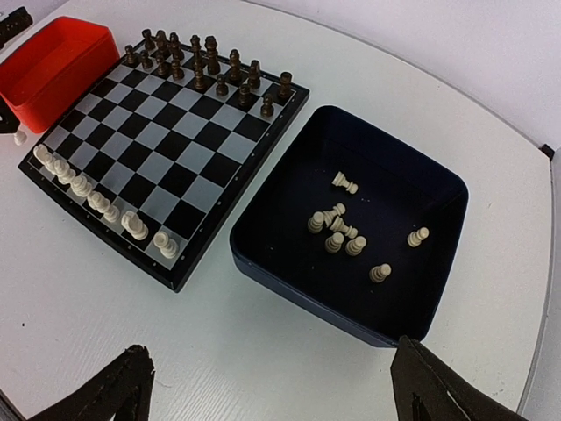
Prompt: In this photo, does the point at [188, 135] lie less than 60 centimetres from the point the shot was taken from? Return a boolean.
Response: True

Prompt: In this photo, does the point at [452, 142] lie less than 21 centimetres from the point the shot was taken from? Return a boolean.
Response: False

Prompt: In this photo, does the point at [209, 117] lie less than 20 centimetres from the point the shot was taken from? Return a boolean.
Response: False

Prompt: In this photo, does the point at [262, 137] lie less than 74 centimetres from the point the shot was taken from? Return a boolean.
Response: True

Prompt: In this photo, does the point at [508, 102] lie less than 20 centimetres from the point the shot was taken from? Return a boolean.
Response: False

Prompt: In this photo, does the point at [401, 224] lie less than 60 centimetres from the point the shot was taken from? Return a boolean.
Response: True

